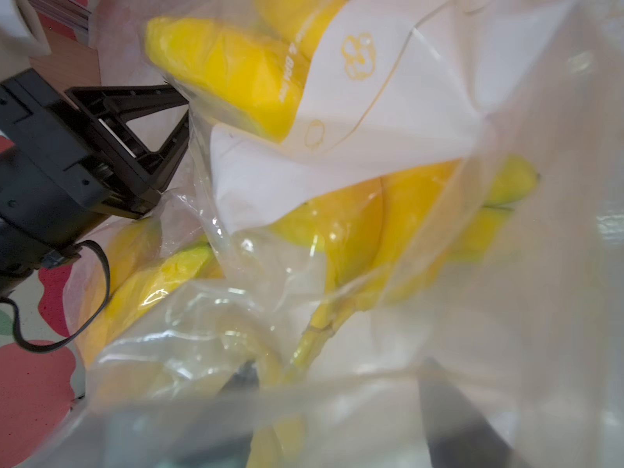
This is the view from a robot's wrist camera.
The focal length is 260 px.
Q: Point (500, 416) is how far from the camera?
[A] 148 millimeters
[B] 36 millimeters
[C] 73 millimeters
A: A
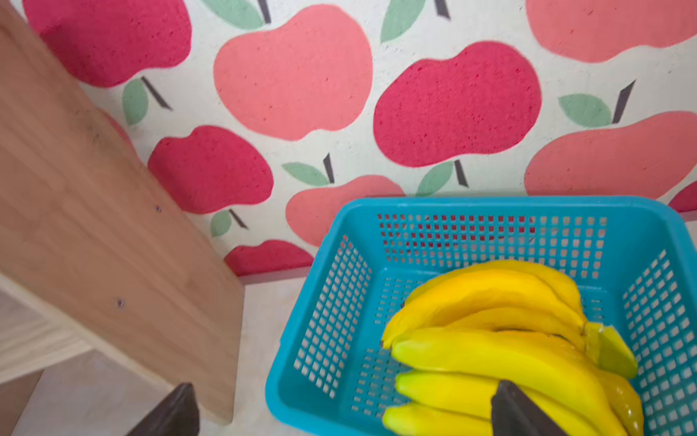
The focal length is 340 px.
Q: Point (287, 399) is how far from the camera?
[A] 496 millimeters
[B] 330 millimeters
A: B
